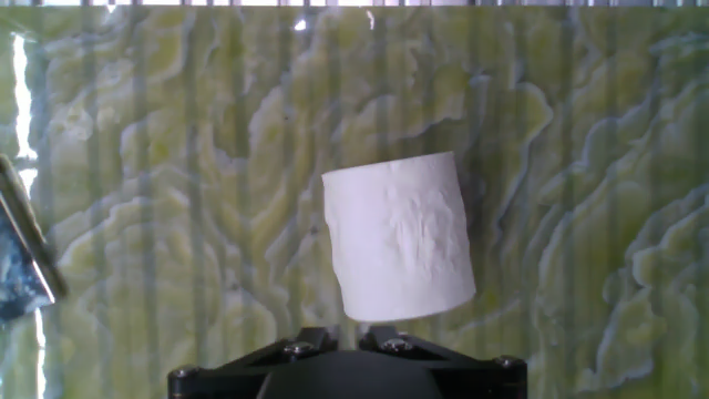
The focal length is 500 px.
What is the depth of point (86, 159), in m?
0.414
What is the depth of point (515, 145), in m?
0.434
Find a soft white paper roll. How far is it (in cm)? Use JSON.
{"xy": [394, 211], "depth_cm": 33.9}
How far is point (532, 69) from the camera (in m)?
0.431
